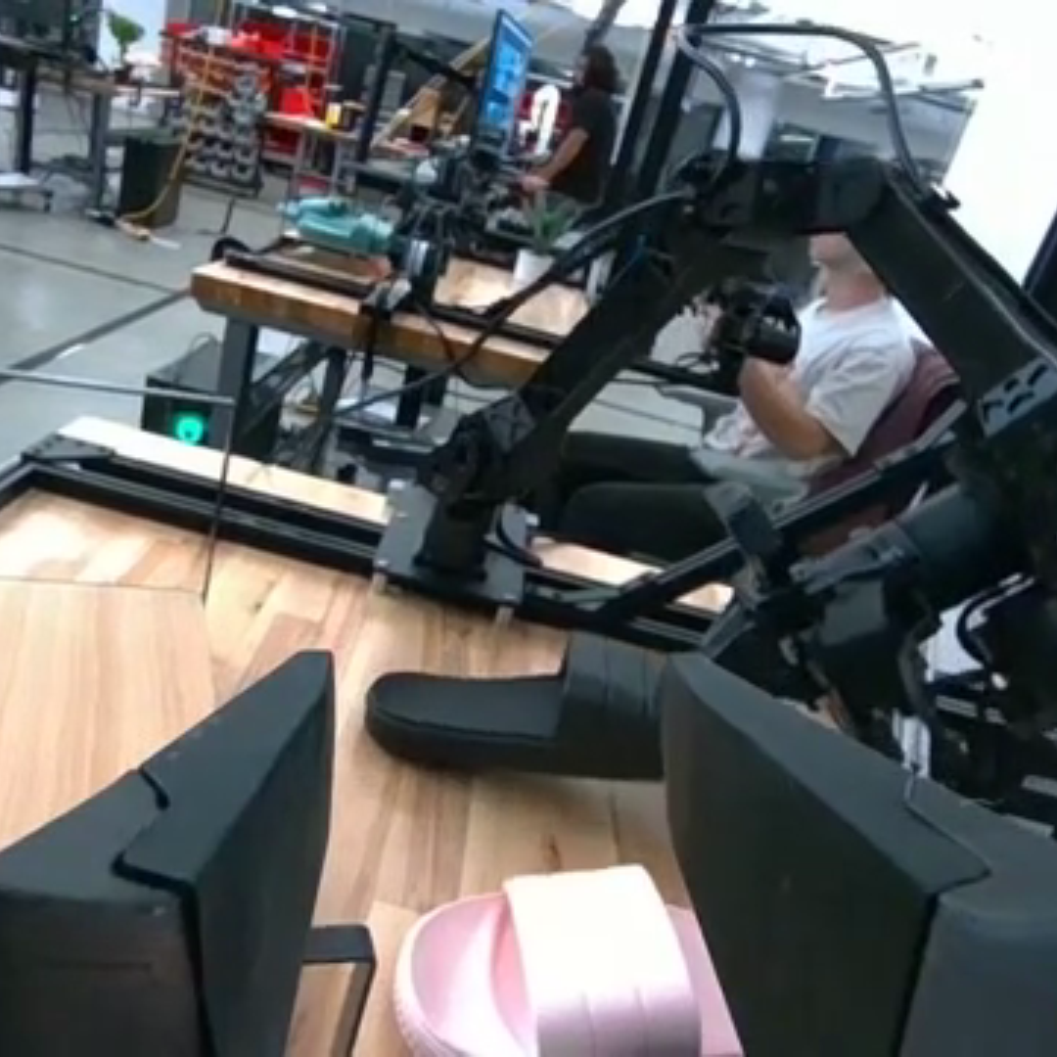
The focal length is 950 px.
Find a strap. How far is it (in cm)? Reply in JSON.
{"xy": [591, 926], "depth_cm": 43.4}
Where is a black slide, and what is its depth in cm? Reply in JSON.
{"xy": [568, 723], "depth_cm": 58.1}
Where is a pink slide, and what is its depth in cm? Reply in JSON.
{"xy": [553, 970], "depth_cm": 41.5}
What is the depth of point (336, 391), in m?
2.450
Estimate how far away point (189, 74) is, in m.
5.067
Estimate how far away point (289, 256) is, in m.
2.010
